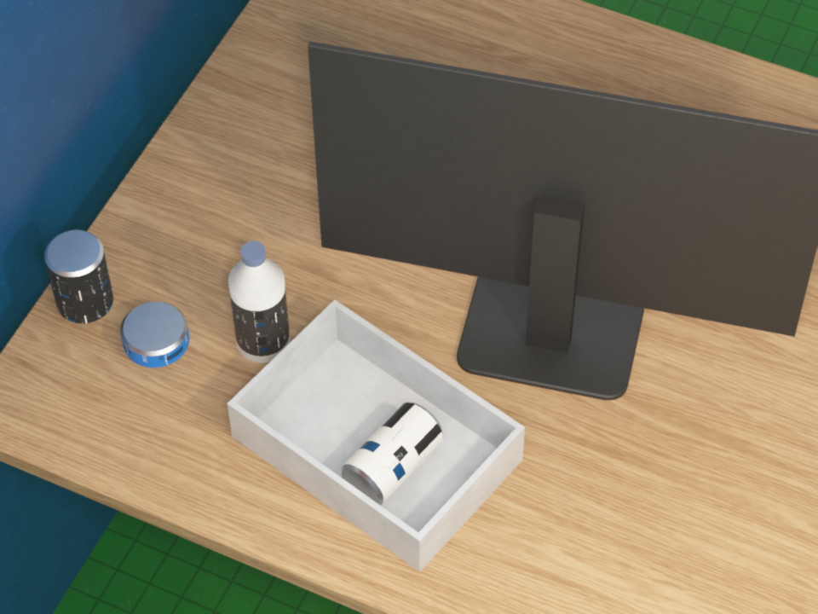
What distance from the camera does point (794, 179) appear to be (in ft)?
7.509

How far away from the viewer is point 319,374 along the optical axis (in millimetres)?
2606

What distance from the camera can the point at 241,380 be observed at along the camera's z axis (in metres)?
2.605

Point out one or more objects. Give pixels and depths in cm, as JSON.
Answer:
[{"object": "can", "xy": [154, 334], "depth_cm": 260.4}]

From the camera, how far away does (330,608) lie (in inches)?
128.53

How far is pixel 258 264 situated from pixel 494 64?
23.63 inches

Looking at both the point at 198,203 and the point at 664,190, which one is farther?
the point at 198,203

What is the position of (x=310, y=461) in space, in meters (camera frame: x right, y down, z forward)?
(-0.117, 0.183, 2.446)

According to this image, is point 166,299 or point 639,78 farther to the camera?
point 639,78

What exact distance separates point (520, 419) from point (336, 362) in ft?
0.802

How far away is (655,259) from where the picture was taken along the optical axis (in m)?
2.462

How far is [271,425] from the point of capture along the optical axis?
2.561 meters

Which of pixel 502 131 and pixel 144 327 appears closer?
pixel 502 131

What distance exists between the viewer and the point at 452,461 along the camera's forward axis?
8.297ft

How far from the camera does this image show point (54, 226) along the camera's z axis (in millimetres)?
2778

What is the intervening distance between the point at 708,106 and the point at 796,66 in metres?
1.124

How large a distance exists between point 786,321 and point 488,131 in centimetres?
45.0

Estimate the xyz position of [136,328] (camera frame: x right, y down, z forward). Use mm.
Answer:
(-344, 27, 2610)
